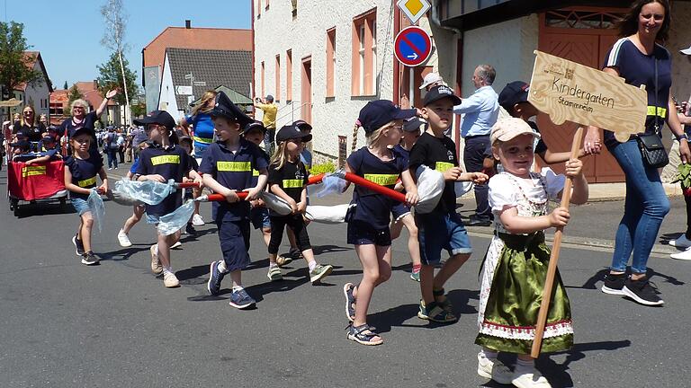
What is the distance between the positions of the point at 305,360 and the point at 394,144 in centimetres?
160

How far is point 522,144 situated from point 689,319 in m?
2.29

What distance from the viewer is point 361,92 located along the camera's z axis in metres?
18.0

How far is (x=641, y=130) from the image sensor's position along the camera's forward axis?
4.47 metres

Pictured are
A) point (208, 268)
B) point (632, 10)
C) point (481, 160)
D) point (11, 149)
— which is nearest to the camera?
point (632, 10)

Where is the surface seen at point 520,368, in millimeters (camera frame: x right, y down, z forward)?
(961, 961, 3963)

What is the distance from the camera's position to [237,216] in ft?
19.6

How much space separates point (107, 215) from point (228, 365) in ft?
28.2

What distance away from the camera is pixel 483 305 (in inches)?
157

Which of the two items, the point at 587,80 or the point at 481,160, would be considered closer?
the point at 587,80

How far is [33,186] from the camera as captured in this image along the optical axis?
12.4m

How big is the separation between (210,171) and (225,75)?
176 ft

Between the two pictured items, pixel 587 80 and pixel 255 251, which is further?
pixel 255 251

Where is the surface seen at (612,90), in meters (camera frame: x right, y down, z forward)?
(1.59, -0.62, 4.29)

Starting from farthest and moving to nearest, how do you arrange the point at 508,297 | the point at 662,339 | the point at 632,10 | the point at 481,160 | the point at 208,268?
1. the point at 481,160
2. the point at 208,268
3. the point at 632,10
4. the point at 662,339
5. the point at 508,297

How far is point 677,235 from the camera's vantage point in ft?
27.8

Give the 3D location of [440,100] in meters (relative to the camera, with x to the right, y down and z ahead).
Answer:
(0.65, -0.64, 4.91)

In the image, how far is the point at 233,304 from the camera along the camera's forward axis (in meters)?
5.95

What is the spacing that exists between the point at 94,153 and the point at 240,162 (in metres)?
3.08

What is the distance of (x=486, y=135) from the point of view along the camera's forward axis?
30.1ft

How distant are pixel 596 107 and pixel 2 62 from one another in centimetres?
5534

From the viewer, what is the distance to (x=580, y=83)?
412 cm

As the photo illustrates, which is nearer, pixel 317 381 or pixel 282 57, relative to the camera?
pixel 317 381
